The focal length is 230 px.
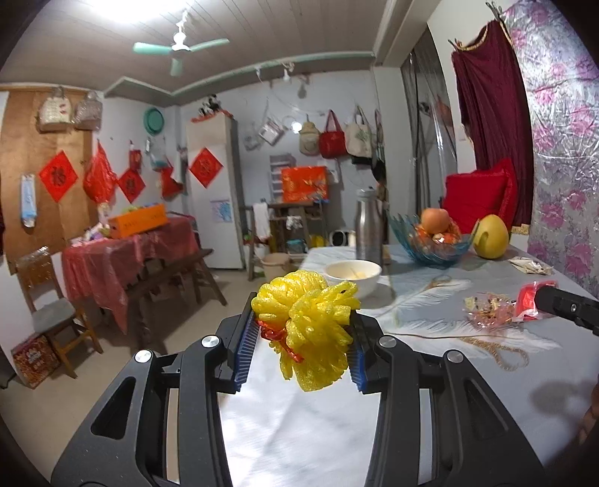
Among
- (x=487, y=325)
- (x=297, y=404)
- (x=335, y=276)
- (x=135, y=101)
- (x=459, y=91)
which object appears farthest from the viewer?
(x=135, y=101)

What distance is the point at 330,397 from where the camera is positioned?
0.716ft

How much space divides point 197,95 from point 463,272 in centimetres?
297.2

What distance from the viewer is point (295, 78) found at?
2.13 m

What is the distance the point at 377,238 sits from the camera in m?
0.53

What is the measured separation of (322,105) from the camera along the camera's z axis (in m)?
2.18

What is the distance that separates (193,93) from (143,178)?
1.14 m

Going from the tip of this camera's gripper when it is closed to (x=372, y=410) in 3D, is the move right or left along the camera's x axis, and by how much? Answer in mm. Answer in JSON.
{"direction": "right", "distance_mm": 78}

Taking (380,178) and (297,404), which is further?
(380,178)

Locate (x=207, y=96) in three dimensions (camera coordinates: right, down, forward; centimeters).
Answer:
(-110.7, -171.8, 221.2)

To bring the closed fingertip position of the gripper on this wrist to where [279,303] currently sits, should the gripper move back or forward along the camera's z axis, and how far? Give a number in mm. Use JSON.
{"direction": "back", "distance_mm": 26}

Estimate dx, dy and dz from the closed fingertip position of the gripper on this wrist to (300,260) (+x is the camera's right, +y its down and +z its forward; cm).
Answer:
(-0.1, 16.1, 209.2)

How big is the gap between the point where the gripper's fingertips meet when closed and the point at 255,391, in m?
0.19

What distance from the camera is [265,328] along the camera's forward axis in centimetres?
10.3

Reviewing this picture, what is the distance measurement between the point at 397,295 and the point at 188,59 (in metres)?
2.29

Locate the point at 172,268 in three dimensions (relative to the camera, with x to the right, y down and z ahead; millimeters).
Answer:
(-901, 196, 1443)

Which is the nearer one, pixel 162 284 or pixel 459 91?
pixel 459 91

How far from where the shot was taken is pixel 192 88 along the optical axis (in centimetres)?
195.6

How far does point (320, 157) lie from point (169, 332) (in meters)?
2.14

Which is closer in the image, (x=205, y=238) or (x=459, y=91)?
(x=459, y=91)

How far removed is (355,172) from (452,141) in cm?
119.6

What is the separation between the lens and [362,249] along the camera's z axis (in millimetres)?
536

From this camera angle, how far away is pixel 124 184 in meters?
1.82

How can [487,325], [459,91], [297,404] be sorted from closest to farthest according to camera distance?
[297,404] → [487,325] → [459,91]

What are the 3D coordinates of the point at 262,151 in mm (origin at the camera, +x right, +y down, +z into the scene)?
(-410, -982, 2397)

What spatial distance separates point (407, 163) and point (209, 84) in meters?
2.26

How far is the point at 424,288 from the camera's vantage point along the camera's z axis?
0.43m
